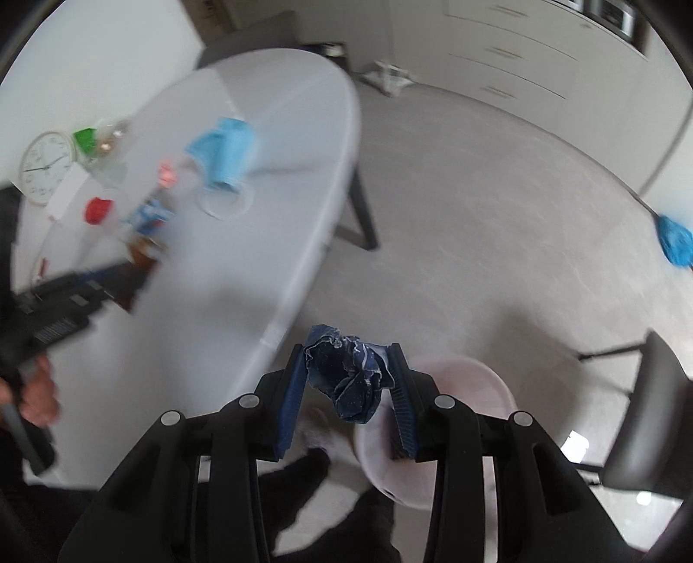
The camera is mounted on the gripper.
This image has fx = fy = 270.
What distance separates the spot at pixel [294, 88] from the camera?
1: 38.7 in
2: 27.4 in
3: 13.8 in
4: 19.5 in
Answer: 3
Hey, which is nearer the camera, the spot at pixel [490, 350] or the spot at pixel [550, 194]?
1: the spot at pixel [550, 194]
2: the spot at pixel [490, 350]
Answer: 2
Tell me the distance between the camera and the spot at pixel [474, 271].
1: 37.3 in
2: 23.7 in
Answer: 1
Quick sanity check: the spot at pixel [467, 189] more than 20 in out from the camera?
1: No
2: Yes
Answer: 2
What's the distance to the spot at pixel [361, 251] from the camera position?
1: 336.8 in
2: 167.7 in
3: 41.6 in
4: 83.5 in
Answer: 3
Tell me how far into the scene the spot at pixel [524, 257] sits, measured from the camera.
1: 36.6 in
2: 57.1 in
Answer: 1
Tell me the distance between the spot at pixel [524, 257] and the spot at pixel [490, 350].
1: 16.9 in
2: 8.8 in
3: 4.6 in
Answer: 1
